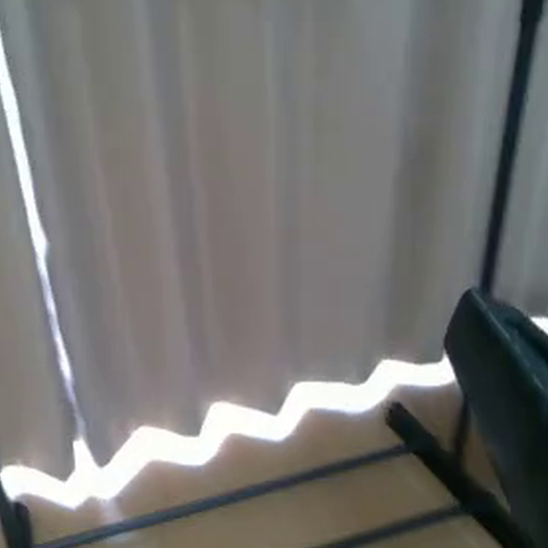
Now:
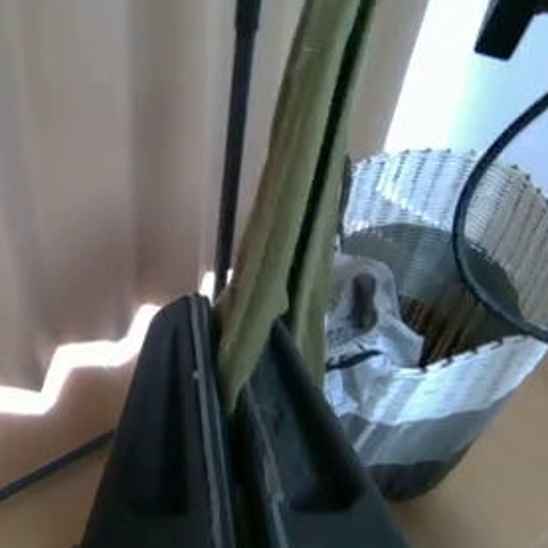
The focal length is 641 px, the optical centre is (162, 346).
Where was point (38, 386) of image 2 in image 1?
[275, 411]
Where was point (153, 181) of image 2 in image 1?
[413, 223]
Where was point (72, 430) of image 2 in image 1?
[305, 458]
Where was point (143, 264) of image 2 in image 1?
[394, 308]
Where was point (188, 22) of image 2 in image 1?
[463, 74]
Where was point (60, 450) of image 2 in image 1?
[292, 472]
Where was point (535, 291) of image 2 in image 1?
out of view
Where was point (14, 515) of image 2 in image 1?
[242, 519]
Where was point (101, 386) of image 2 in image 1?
[338, 426]
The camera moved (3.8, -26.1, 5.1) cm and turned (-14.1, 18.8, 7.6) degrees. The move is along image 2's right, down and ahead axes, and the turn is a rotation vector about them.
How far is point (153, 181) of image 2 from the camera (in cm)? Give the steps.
In image 1: (413, 223)
Lens distortion: small
Without the rotation = (413, 223) rotated by (14.1, -18.8, -7.6) degrees = (173, 42)
Parallax in y = 42 − 181 = -139 px
Pixels from centre = 42 − 346 = -304 px
Depth = (focal length × move down − pixels from centre × move ahead) ÷ parallax = (641 × (-26.1) − (-304) × 5.1) ÷ (-139) = (-16730.1 − (-1550.4)) ÷ (-139) = -15179.7 ÷ (-139) = 109.2 cm
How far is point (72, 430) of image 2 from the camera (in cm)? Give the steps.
In image 1: (305, 458)
Lens distortion: small
Without the rotation = (305, 458) rotated by (14.1, -18.8, -7.6) degrees = (94, 292)
Parallax in y = 292 − 430 = -138 px
Pixels from centre = 292 − 346 = -54 px
Depth = (focal length × move down − pixels from centre × move ahead) ÷ parallax = (641 × (-26.1) − (-54) × 5.1) ÷ (-138) = (-16730.1 − (-275.4)) ÷ (-138) = -16454.7 ÷ (-138) = 119.2 cm
